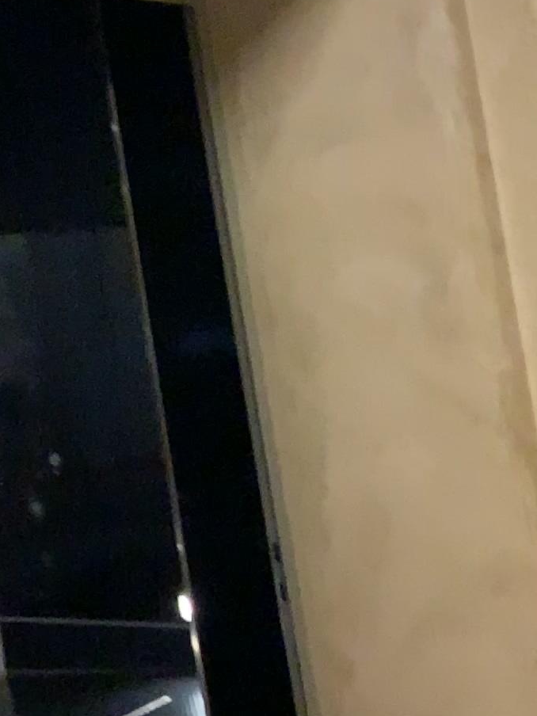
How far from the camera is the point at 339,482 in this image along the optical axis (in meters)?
3.19

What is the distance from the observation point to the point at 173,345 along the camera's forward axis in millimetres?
3392

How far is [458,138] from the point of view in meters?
3.01

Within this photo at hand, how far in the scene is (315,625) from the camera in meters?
3.25

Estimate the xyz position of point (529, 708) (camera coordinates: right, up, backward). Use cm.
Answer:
(61, -82, -306)

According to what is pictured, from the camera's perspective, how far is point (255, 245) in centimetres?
322

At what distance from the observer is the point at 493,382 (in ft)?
9.93

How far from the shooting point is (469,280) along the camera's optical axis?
3.03 m

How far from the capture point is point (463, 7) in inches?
118

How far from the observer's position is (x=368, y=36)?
305 cm

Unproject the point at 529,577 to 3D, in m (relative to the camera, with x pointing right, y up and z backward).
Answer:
(0.61, -0.51, -3.03)

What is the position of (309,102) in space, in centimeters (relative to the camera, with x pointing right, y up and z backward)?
(10, 64, -313)
